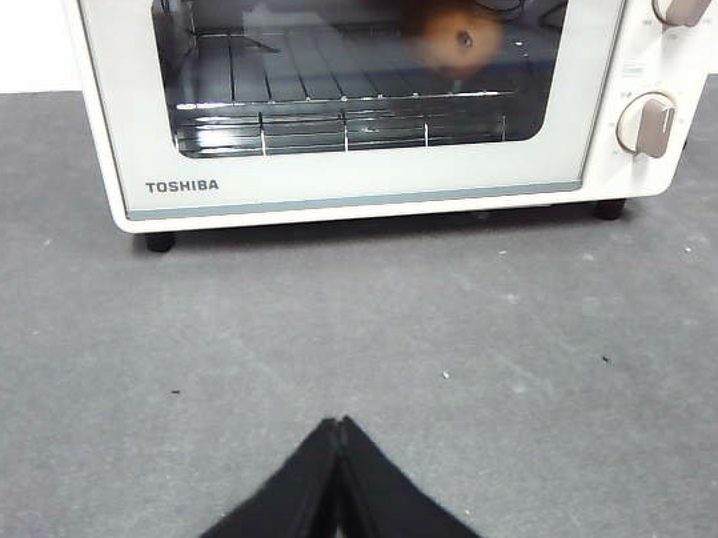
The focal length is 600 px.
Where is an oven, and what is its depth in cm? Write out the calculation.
Position in the image: (241, 108)
Opposite edges: (88, 113), (693, 113)
Size in pixels = 693 - 88 = 605 px
True size ≈ 35.4 cm
Distance = focal length · true size / size in pixels = 600 · 35.4 / 605 = 35.1 cm
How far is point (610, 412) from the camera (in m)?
0.281
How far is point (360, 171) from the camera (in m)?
0.370
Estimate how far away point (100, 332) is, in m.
0.329
